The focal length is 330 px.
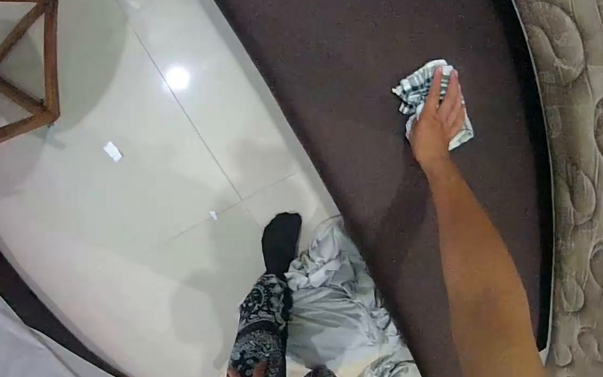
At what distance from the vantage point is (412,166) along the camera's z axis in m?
0.564

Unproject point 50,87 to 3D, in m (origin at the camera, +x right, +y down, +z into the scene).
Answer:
(-0.708, -0.308, 0.702)

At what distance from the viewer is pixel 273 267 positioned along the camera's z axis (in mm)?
965

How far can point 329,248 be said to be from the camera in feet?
2.860

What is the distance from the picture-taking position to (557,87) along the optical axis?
415mm

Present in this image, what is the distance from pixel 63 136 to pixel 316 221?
798 mm

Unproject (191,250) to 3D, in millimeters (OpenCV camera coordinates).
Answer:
(-336, 189, 954)

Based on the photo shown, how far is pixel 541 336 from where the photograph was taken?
809 millimetres

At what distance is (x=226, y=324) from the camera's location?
3.585 ft

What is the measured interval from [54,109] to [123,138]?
0.251 m

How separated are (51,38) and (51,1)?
0.117 meters

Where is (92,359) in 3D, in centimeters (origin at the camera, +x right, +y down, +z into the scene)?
(-91.8, 73.4, 107.7)

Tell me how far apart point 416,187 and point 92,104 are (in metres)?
0.844

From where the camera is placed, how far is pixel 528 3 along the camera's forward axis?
370mm

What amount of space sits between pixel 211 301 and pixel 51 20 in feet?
3.420

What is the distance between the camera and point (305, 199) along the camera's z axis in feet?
2.957

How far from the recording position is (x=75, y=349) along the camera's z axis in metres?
1.021

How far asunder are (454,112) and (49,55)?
1015 mm
